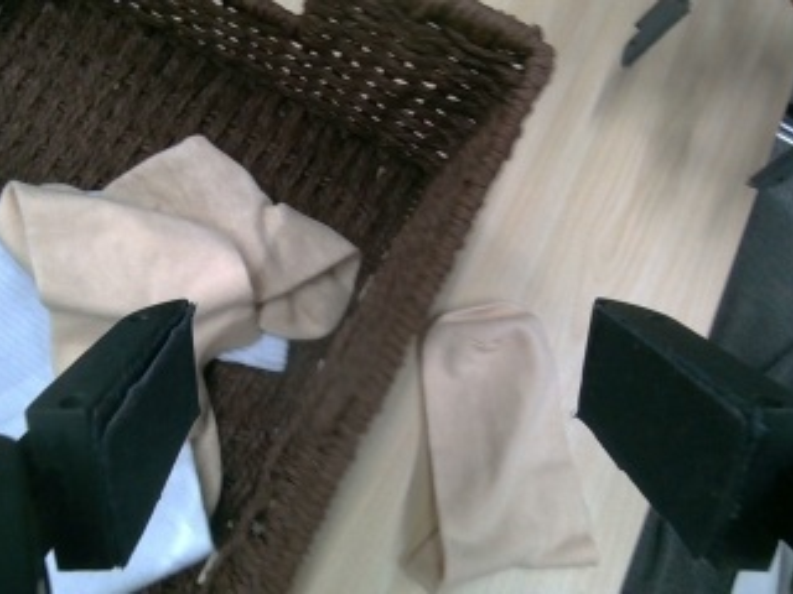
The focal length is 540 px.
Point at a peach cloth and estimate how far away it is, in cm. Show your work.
Location: (177, 233)
Endpoints: (40, 292), (316, 221)
Apparent size = sqrt((316 - 40)^2 + (292 - 221)^2) = 285 px
Physical size: about 11.9 cm
Distance = focal length * physical size / apparent size = 540 * 11.9 / 285 = 22.5 cm
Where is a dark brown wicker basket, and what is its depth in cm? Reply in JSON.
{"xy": [365, 97], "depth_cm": 25.1}
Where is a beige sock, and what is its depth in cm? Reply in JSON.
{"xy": [509, 503], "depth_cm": 26.8}
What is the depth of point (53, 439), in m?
0.063
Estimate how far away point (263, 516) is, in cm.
18.8
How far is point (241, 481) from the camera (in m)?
0.247
